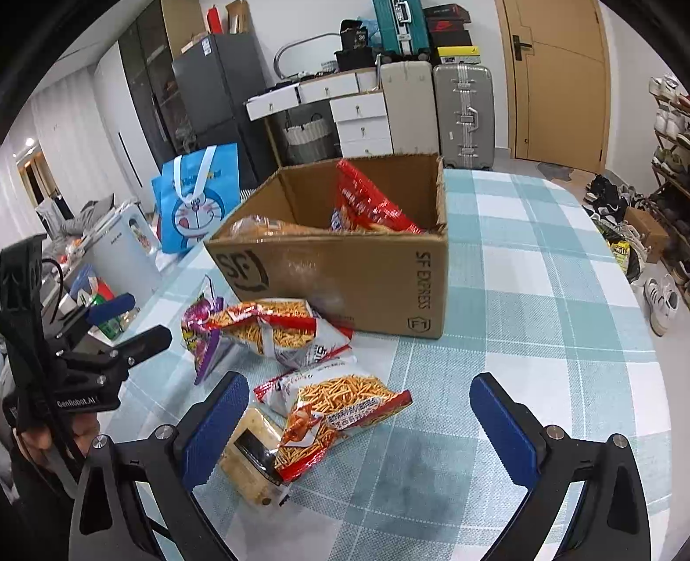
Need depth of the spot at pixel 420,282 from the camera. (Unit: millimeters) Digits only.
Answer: 171
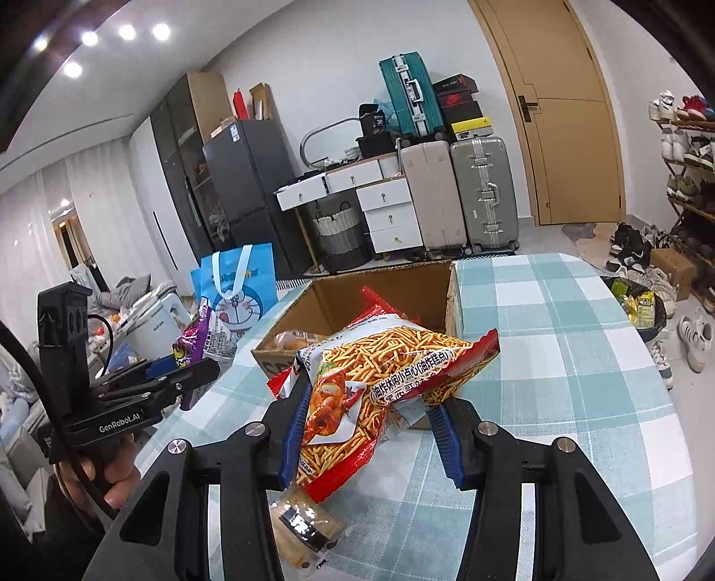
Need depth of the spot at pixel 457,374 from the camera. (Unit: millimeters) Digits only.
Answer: 89
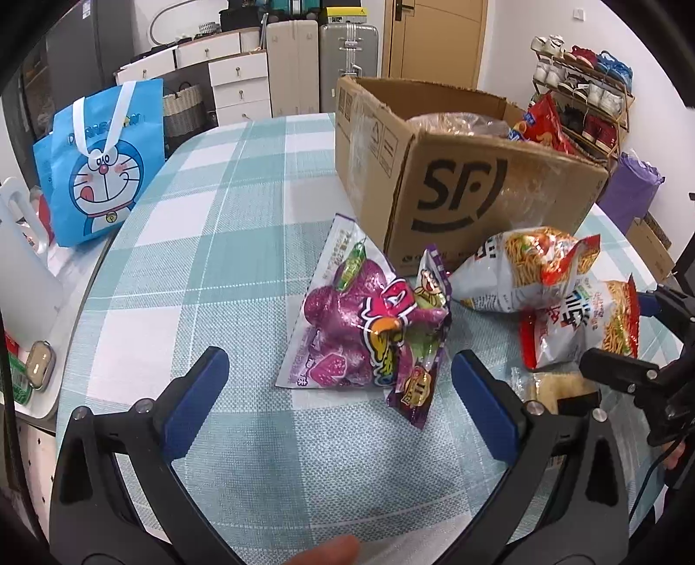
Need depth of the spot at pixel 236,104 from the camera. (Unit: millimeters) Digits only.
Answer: 1315
